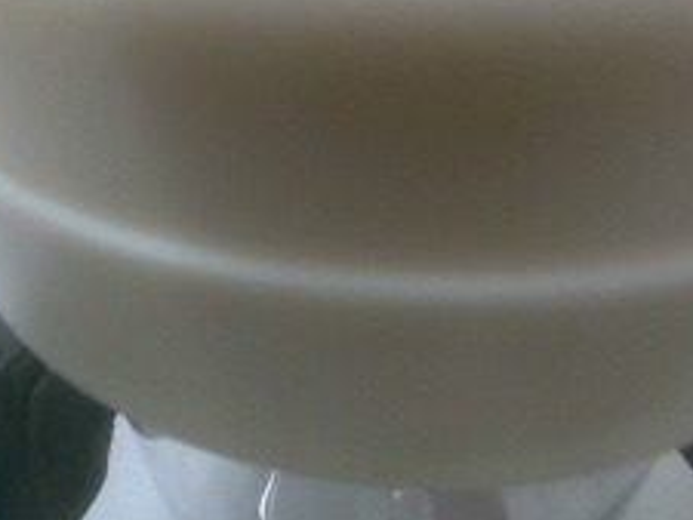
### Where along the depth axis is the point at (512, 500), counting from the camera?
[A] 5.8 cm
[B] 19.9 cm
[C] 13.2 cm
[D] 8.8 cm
[C] 13.2 cm

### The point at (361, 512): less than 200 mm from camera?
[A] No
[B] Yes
[B] Yes

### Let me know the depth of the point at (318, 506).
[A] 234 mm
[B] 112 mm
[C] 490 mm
[B] 112 mm

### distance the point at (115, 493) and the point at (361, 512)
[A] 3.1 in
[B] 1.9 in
[B] 1.9 in

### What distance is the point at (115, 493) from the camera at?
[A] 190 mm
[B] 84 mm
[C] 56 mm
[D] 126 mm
[D] 126 mm

